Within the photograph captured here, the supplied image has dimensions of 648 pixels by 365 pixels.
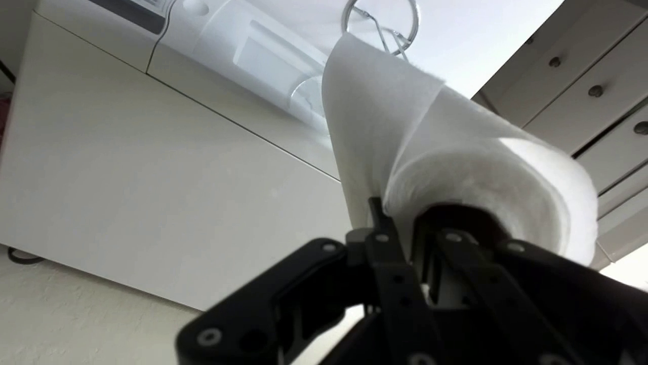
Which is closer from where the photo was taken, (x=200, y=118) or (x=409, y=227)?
(x=409, y=227)

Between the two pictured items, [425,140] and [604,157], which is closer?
[425,140]

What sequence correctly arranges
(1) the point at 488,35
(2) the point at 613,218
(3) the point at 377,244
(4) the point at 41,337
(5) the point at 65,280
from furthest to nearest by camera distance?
(2) the point at 613,218
(1) the point at 488,35
(5) the point at 65,280
(4) the point at 41,337
(3) the point at 377,244

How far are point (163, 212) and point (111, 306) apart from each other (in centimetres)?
21.9

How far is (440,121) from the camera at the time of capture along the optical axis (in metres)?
0.153

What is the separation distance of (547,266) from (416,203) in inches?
2.13

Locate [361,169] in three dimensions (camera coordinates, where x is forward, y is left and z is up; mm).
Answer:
(185, -17, 8)

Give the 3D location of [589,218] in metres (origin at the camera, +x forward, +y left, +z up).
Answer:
(0.146, -0.103, -0.014)

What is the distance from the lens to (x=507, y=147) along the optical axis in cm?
13.7

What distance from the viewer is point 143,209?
0.475 m

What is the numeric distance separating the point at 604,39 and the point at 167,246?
1.171 meters

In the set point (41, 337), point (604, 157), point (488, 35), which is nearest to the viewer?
point (41, 337)

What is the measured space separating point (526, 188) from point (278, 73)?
1.505ft

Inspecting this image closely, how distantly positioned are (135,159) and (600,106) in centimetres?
103.0

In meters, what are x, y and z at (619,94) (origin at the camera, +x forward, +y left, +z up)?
(0.886, -0.700, 0.215)

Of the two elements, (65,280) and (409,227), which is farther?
(65,280)

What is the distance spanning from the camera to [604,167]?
851 millimetres

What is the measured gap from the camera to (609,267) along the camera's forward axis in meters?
0.799

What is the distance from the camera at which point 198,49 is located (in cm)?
39.1

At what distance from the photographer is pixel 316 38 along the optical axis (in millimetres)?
648

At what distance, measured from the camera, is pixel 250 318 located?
8.9 centimetres

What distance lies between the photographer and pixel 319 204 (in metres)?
0.484

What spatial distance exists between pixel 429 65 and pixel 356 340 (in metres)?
0.683
